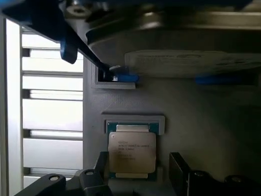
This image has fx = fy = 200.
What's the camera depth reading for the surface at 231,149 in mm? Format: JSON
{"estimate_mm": 185}
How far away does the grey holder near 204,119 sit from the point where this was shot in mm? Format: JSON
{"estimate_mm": 183}
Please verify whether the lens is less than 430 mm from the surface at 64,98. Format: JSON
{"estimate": true}
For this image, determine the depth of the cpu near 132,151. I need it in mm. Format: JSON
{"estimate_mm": 170}
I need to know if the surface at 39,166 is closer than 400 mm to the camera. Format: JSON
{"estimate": true}
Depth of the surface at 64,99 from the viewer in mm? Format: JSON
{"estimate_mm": 188}
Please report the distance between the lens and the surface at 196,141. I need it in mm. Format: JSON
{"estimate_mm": 185}
